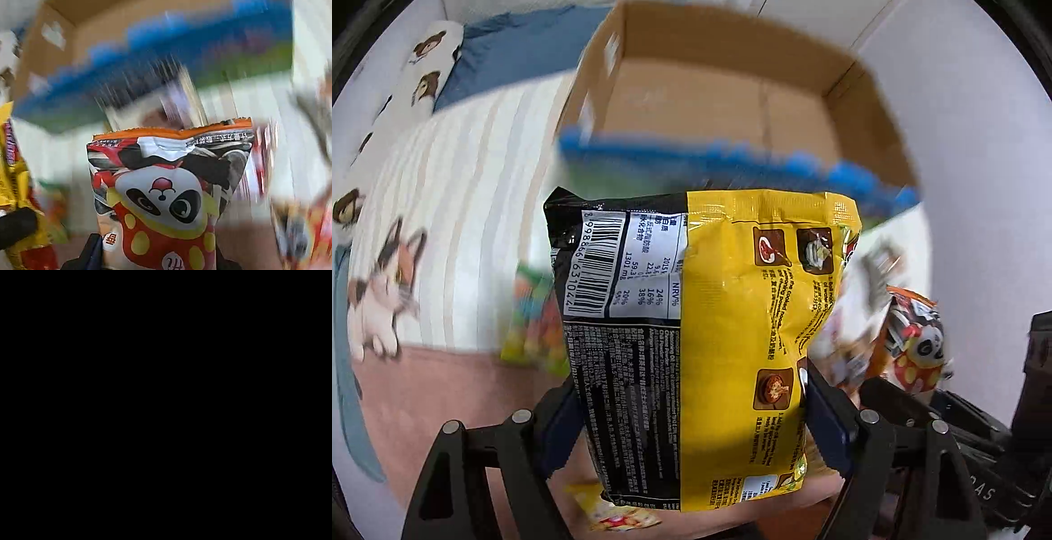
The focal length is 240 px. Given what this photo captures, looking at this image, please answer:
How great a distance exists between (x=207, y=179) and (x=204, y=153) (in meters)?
0.011

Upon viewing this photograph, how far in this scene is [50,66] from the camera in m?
0.370

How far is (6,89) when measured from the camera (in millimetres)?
1049

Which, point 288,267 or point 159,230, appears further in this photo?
point 288,267

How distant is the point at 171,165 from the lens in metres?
0.095

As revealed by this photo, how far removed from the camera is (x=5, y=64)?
3.632ft

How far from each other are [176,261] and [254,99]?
0.186 meters

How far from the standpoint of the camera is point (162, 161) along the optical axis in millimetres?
96

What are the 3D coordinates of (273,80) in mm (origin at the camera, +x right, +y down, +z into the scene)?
(109, -59, 223)

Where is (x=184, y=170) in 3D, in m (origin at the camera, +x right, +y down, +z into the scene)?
(0.007, 0.014, 0.093)

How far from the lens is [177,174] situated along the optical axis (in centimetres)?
9.3

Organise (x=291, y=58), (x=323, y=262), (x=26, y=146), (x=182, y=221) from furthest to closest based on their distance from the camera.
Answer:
(x=26, y=146) → (x=291, y=58) → (x=323, y=262) → (x=182, y=221)

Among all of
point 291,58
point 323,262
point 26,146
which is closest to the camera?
point 323,262

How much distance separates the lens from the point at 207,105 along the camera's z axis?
247 mm

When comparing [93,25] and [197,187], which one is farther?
[93,25]

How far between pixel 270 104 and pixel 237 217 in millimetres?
112

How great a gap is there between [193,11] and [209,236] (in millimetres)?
296

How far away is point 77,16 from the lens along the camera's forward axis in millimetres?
383

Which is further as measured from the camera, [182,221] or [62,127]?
[62,127]

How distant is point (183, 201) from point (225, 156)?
24 millimetres

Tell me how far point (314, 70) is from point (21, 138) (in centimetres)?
44.7

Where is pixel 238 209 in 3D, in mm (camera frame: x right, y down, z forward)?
(68, 66, 206)

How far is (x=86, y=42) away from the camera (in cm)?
37.1
